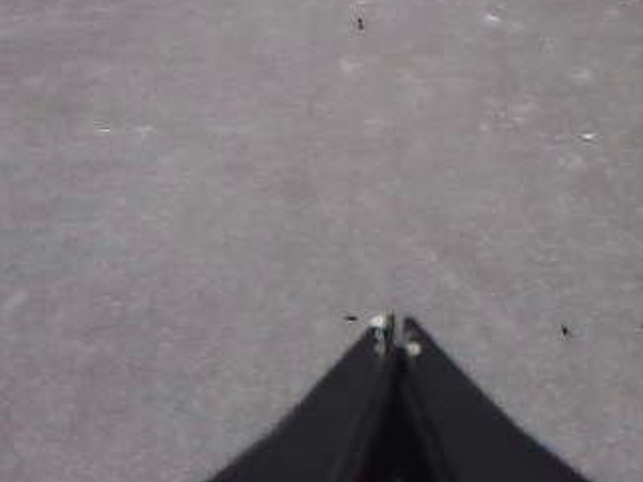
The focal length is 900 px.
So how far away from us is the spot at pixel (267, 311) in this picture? approximately 12.6 in
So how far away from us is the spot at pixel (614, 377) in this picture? approximately 11.5 in
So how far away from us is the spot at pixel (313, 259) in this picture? approximately 13.4 in
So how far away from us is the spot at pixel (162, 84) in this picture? approximately 17.7 in
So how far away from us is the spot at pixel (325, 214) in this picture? approximately 14.3 in
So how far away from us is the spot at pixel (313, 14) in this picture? approximately 20.4 in
